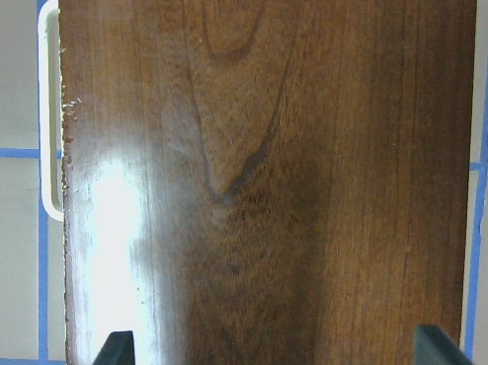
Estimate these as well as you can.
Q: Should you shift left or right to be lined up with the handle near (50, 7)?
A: Left
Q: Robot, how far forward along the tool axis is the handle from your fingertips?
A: Around 19.6 cm
